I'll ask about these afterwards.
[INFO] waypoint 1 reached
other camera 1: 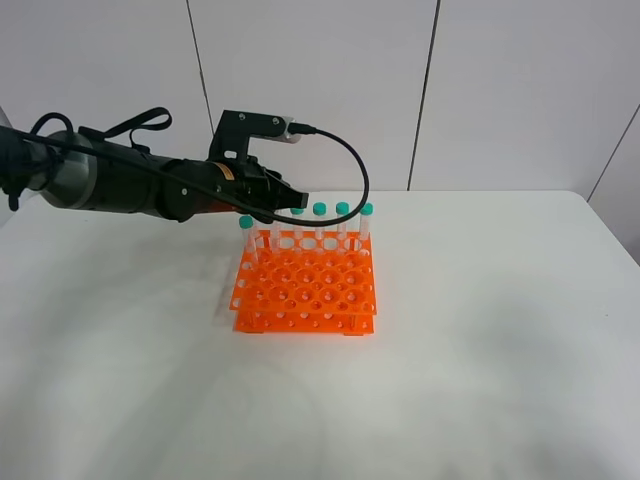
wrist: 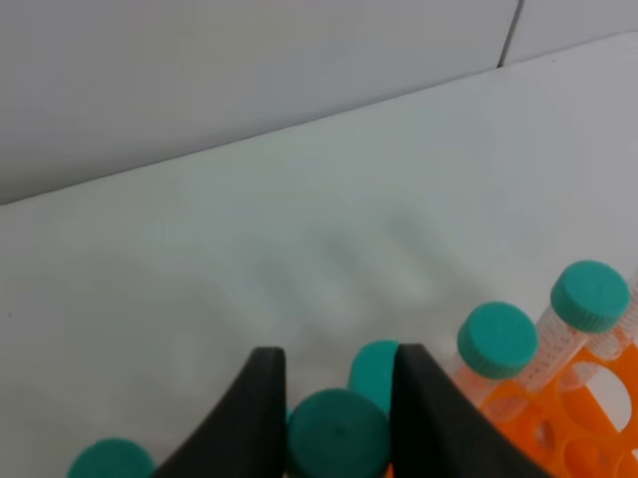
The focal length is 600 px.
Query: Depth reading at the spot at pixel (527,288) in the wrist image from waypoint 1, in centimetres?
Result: approx. 30.8 cm
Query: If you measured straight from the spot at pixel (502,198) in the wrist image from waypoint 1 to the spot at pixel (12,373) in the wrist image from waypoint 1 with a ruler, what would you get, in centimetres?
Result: approx. 26.0 cm
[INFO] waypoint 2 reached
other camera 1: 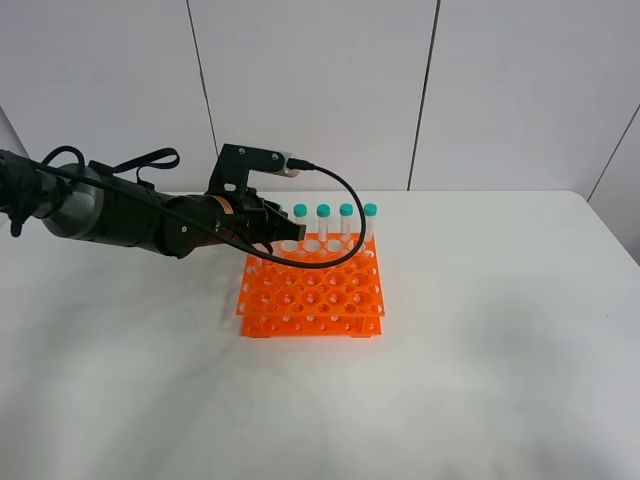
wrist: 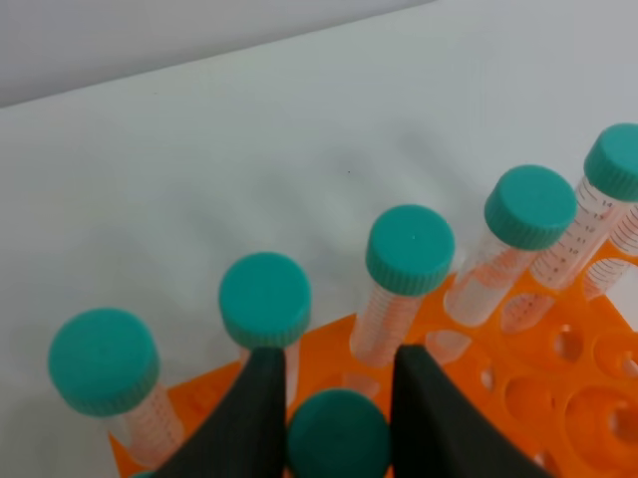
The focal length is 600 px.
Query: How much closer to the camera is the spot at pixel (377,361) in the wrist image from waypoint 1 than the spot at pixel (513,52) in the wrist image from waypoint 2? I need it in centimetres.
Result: 18.5 cm
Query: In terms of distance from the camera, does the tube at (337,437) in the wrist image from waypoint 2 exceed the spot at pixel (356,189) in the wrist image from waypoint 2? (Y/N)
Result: N
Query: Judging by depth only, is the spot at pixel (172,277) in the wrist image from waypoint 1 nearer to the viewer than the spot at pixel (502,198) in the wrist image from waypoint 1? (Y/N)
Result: Y
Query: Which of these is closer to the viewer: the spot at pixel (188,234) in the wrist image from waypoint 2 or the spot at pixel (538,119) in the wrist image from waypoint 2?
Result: the spot at pixel (188,234) in the wrist image from waypoint 2
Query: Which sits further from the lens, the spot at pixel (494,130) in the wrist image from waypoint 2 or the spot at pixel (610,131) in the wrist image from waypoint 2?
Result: the spot at pixel (494,130) in the wrist image from waypoint 2
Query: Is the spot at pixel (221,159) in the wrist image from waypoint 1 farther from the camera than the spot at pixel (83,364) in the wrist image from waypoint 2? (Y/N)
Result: Y
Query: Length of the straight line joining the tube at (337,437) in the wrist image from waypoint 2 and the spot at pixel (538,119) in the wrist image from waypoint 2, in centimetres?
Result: approx. 25.8 cm
